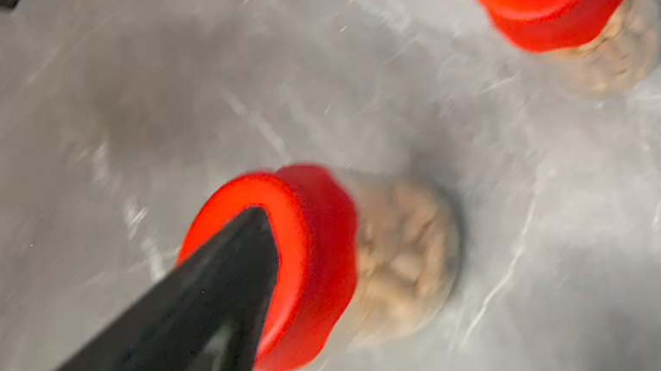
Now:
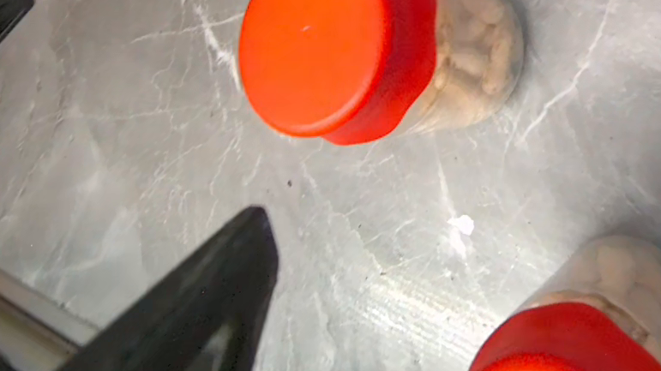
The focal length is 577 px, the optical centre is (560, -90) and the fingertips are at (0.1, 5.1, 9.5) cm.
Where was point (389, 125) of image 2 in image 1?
[313, 350]
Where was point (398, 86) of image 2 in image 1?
[318, 310]
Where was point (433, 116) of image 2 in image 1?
[371, 329]
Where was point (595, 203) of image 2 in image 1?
out of view
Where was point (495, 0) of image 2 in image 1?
[428, 197]
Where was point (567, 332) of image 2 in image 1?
out of view
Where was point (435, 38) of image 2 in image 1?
[358, 256]
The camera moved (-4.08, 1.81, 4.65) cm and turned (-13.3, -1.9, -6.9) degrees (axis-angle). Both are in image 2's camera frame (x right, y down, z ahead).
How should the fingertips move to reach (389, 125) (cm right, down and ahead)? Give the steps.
Match in image 1: (313, 350)
Lens distortion: small
Corrected for the turn = (313, 350) rotated by (13.3, 1.9, 6.9) degrees = (328, 138)
Parallax in x = 328 - 389 = -61 px
Pixels from centre = 328 - 560 = -232 px
Depth = (focal length × move right - pixels from centre × move ahead) / parallax = (577 × (-4.08) - (-232) × 4.65) / (-61) = (-2354.16 - (-1078.8)) / (-61) = -1275.36 / (-61) = 20.9 cm
Right of the camera ≈ -6.2 cm
Down from the camera ≈ 7.2 cm
From the fingertips = (right, down, depth) - fingertips = (-6.2, 7.2, 20.9) - (0.1, 5.1, 9.5) = (-6.3, 2.1, 11.4) cm
If I closed now, would that point be between the fingertips? no
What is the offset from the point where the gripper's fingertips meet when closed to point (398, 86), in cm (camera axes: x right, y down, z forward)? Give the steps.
Match in image 1: (318, 310)
Lens distortion: small
Corrected for the turn = (318, 310) rotated by (13.3, 1.9, 6.9) degrees = (333, 108)
Parallax in x = 333 - 398 = -65 px
Pixels from centre = 333 - 560 = -227 px
Depth = (focal length × move right - pixels from centre × move ahead) / parallax = (577 × (-4.08) - (-227) × 4.65) / (-65) = (-2354.16 - (-1055.55)) / (-65) = -1298.61 / (-65) = 20.0 cm
Right of the camera ≈ -5.7 cm
Down from the camera ≈ 5.7 cm
From the fingertips = (right, down, depth) - fingertips = (-5.7, 5.7, 20.0) - (0.1, 5.1, 9.5) = (-5.8, 0.6, 10.5) cm
If I closed now, would that point be between the fingertips? no
